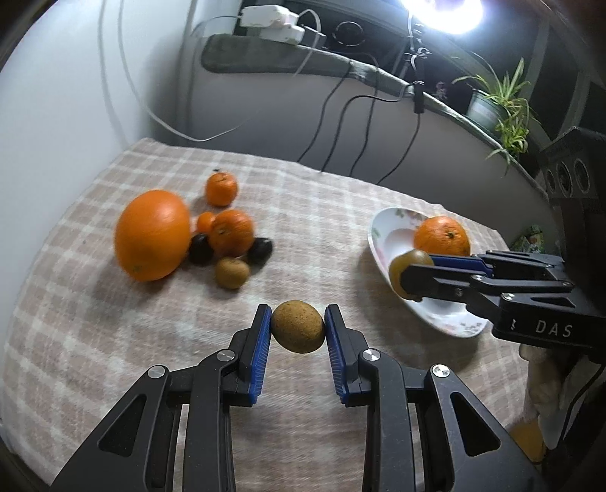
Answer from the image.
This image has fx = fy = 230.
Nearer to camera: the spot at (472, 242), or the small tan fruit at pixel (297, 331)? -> The small tan fruit at pixel (297, 331).
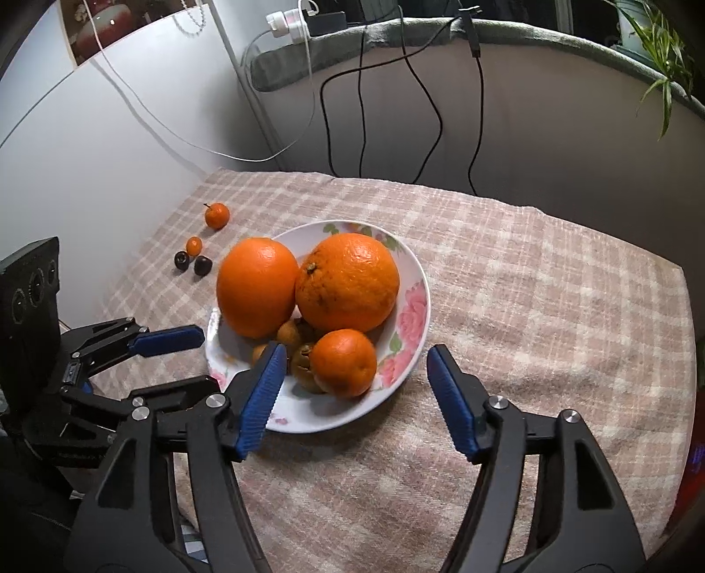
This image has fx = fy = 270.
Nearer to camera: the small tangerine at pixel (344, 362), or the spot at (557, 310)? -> The small tangerine at pixel (344, 362).
